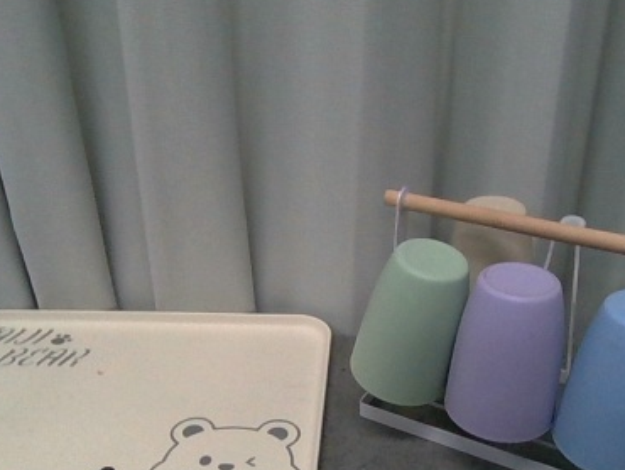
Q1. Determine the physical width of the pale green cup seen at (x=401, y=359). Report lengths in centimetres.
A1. 6.8

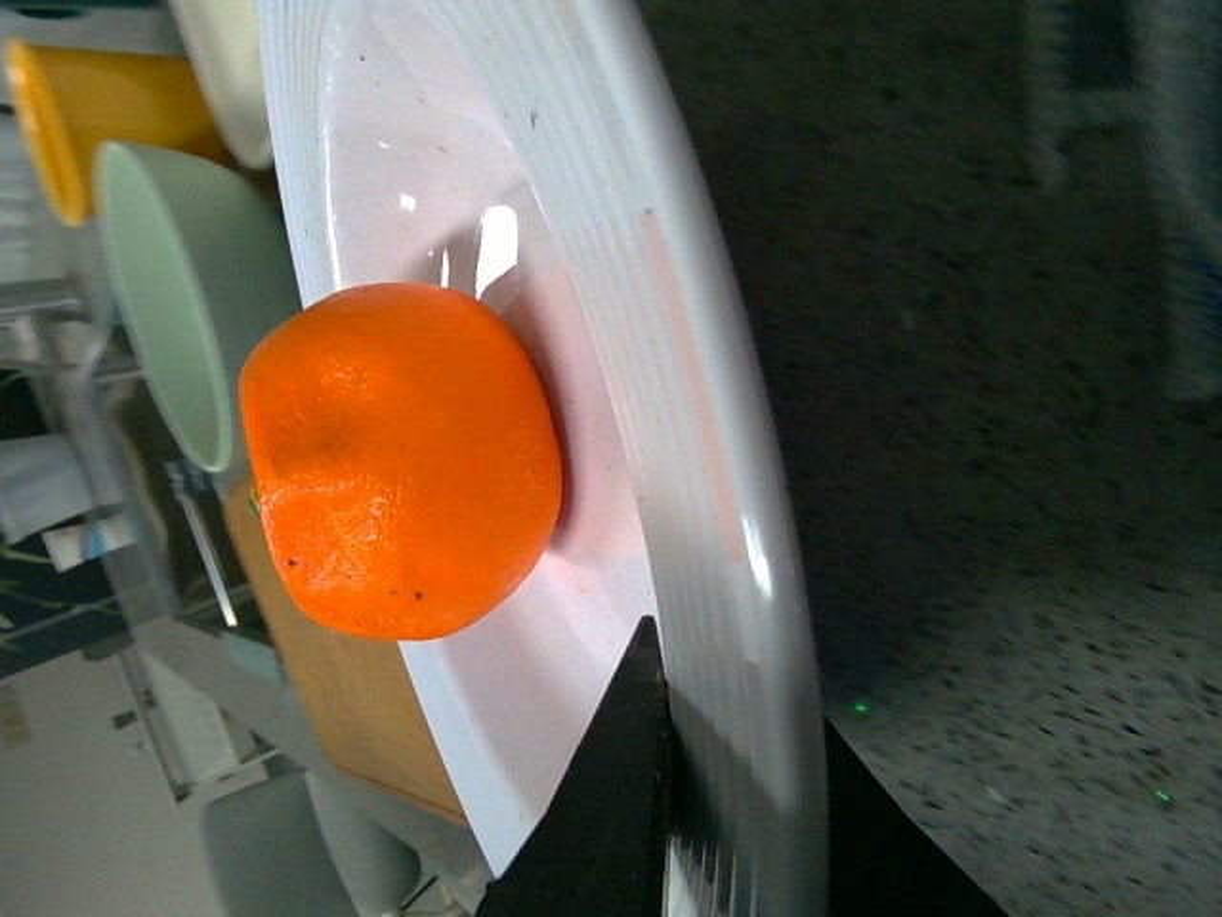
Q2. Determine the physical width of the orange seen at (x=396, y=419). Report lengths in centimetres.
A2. 5.4

